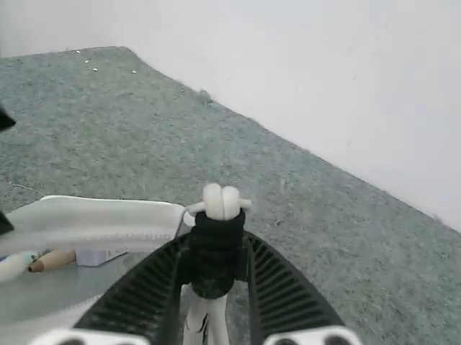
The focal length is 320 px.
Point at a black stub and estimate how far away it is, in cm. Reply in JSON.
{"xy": [215, 240], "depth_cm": 11.4}
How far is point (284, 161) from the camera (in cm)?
52.3
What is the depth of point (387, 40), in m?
0.447
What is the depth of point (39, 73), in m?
0.547
